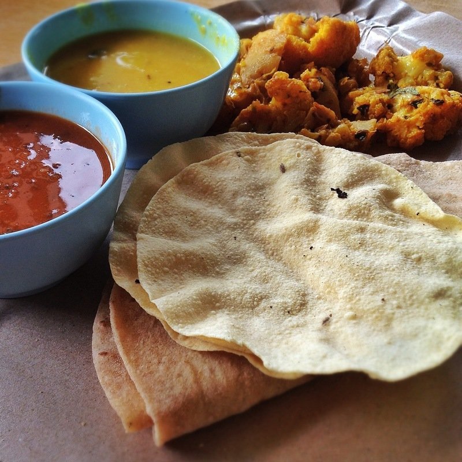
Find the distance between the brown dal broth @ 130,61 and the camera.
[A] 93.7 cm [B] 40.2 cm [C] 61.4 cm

B

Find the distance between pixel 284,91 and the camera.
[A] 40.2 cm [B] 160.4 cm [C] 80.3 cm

A

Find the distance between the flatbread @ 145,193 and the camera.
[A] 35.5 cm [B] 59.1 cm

A

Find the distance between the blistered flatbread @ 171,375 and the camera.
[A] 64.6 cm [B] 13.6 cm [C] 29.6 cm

C

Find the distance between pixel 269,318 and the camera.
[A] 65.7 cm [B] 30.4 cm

B

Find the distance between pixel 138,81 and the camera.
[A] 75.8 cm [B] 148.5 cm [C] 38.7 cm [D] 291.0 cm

C

